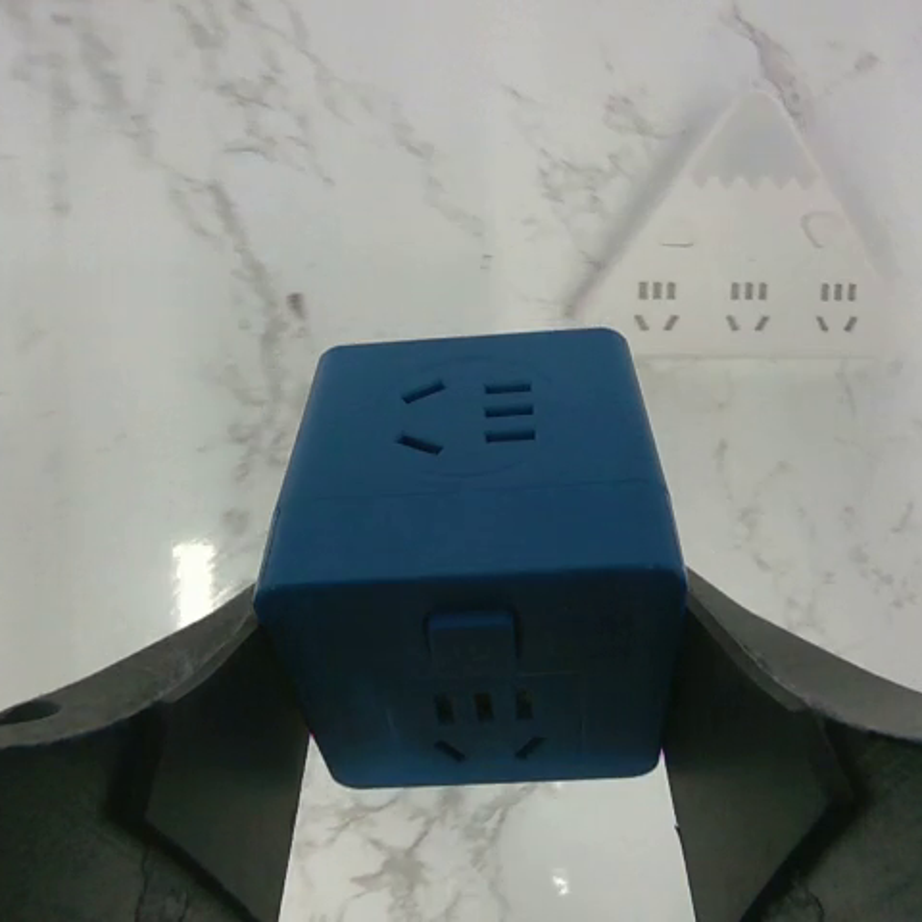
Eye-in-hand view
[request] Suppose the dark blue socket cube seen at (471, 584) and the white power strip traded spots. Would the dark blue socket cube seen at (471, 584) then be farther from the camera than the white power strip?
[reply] Yes
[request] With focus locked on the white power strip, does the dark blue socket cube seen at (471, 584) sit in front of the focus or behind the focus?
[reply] In front of the focus
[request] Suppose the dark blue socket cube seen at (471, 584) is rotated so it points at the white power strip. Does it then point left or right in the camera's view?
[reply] Right
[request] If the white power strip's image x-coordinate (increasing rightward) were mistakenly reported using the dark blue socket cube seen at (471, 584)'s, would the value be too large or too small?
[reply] Too small
